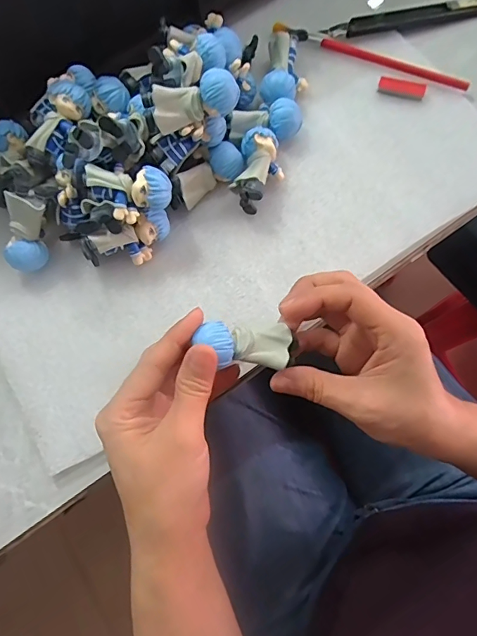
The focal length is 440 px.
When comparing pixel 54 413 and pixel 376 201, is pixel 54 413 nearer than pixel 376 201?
Yes

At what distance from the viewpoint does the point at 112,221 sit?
29.8 cm

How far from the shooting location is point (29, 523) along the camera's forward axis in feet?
0.946

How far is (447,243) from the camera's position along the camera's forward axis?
531 millimetres

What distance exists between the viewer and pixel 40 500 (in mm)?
290

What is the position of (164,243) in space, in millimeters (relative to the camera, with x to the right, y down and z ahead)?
(-56, -56, 332)

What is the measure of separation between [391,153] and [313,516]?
0.335 m

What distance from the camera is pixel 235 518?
0.415 metres

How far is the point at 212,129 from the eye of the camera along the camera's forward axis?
311 millimetres

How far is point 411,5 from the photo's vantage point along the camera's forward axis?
1.264 ft

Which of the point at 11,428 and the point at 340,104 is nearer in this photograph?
the point at 11,428

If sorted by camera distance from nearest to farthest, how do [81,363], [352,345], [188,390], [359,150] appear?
[188,390] → [352,345] → [81,363] → [359,150]

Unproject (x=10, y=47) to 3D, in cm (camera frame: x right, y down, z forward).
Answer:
(-19.0, -22.6, 37.1)

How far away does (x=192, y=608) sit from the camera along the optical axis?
22.8 centimetres

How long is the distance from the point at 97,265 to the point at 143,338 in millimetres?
67

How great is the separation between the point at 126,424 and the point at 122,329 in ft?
0.328

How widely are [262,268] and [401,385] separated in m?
0.130

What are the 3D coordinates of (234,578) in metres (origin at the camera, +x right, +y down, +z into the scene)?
(-0.003, 0.234, 0.398)

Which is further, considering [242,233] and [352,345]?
[242,233]

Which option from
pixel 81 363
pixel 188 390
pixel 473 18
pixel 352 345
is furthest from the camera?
pixel 473 18

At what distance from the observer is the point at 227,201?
341mm

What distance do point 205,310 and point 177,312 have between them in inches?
0.81

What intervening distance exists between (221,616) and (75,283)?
9.39 inches
